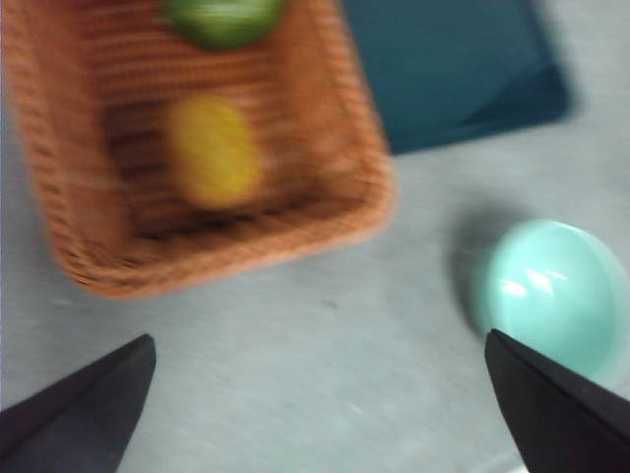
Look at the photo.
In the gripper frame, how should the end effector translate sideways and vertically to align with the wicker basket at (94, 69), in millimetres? Shift 149 mm left and 71 mm up.
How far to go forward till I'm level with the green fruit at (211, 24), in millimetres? Around 206 mm forward.
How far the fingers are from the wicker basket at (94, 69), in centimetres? Around 26.5 cm to the wicker basket at (94, 69).
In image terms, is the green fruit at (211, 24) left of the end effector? yes
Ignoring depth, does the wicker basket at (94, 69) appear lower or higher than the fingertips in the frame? The wicker basket at (94, 69) is higher in the frame.
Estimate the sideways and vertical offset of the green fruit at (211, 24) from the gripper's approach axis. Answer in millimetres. You'd move 71 mm left and 98 mm up.
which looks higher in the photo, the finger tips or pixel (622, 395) The finger tips are higher in the photo.
